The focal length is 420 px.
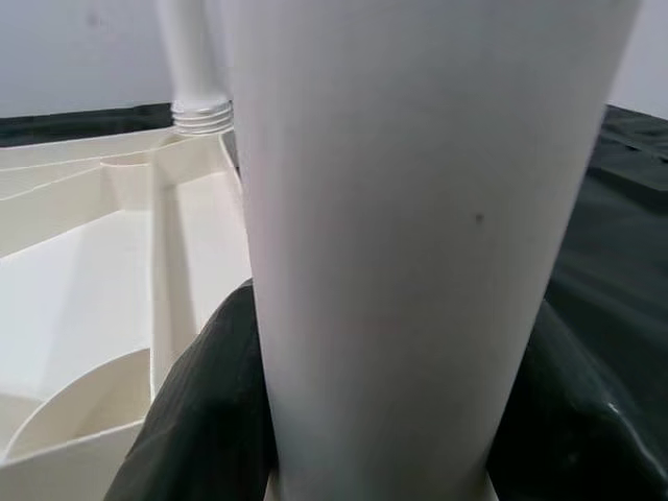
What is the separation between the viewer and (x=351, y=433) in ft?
0.182

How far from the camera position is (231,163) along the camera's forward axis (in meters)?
0.338

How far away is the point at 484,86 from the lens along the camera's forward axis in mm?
42

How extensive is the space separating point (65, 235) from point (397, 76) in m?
0.312

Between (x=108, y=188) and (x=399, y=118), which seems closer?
(x=399, y=118)

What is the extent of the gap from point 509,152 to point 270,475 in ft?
0.196

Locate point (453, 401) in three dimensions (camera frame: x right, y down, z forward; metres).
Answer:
(0.015, 0.020, 0.053)

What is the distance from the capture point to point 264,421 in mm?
61

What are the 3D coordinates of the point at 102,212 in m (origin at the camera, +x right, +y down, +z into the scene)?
(-0.170, -0.023, 0.310)

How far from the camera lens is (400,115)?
44 mm

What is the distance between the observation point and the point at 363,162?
0.047 metres

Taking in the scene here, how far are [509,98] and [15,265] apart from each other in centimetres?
30.5

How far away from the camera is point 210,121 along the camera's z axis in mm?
348

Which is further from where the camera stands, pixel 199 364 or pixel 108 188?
pixel 108 188

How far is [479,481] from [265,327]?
39mm

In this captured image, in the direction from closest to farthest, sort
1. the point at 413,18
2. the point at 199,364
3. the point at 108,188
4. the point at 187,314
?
the point at 413,18
the point at 199,364
the point at 187,314
the point at 108,188

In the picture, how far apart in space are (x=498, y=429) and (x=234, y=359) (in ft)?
0.129

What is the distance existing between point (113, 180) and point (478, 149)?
329mm

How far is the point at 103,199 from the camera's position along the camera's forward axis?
12.24 inches

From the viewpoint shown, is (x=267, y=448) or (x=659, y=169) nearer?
(x=267, y=448)

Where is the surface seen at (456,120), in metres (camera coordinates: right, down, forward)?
(0.013, -0.013, 0.043)

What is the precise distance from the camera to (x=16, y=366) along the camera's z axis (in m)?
0.180

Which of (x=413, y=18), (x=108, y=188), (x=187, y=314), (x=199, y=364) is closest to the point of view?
(x=413, y=18)
